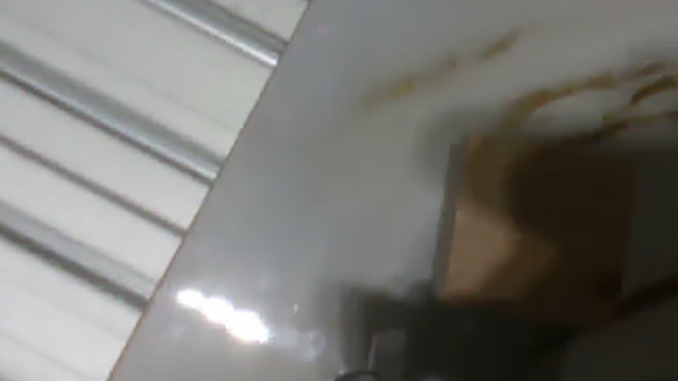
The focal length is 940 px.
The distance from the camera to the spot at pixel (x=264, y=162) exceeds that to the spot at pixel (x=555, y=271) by 5.1 cm.
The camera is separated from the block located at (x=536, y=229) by 26.9 cm.
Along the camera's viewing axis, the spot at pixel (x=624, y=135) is 31.8 cm out.
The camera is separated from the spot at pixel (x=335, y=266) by 31.7 cm.
